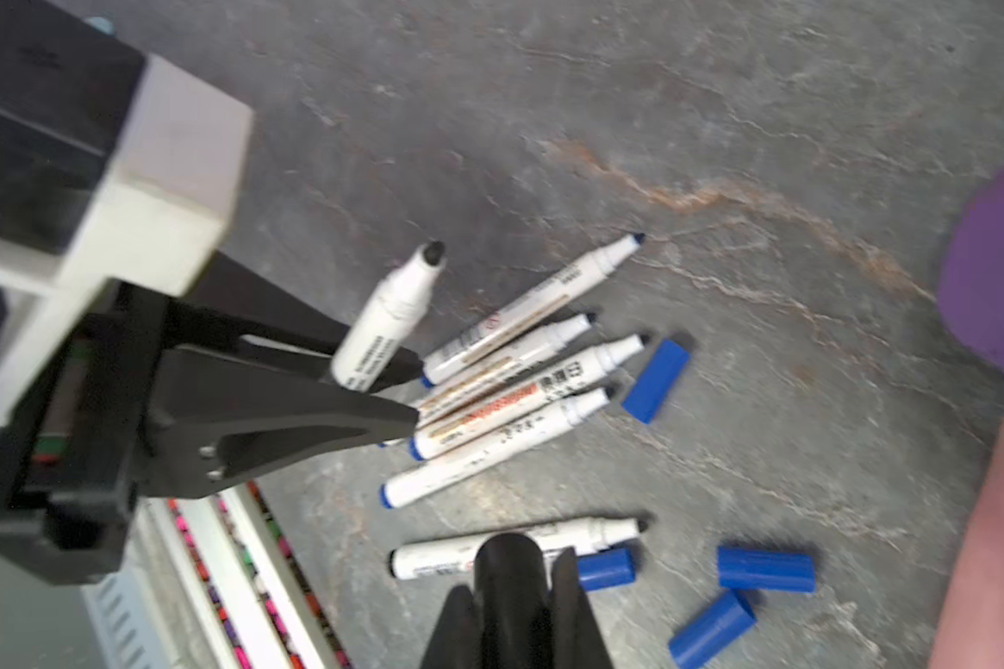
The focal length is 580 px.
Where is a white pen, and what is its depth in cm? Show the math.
Location: (589, 269)
Opposite edges: (425, 375), (643, 235)
Size in pixels = √((643 - 425)² + (375 - 235)²) = 259 px
Actual size ≈ 12.0 cm
Depth = focal length · actual size / size in pixels = 580 · 12.0 / 259 = 26.9 cm
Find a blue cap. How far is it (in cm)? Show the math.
Location: (721, 624)
Opposite edges: (674, 659), (747, 602)
Size in pixels = √((747 - 674)² + (659 - 602)²) = 93 px
Actual size ≈ 3.6 cm
Depth = focal length · actual size / size in pixels = 580 · 3.6 / 93 = 22.5 cm
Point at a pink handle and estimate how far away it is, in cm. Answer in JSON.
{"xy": [980, 667], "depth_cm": 18.0}
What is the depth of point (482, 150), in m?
0.306
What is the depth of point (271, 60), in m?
0.376
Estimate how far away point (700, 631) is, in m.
0.224
